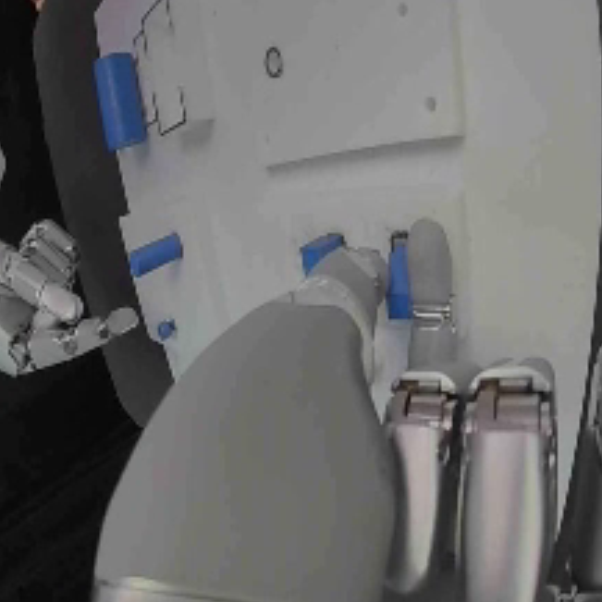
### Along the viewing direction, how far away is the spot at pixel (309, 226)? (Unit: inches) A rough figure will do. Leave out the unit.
7

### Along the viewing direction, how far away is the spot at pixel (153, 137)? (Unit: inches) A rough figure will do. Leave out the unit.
11

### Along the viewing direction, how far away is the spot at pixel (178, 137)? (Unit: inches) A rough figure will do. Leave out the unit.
10

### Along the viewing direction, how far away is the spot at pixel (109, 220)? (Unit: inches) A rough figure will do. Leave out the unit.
17

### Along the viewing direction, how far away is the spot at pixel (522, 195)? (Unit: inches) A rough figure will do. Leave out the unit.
5

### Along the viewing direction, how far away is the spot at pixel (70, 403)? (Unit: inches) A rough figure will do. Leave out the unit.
54

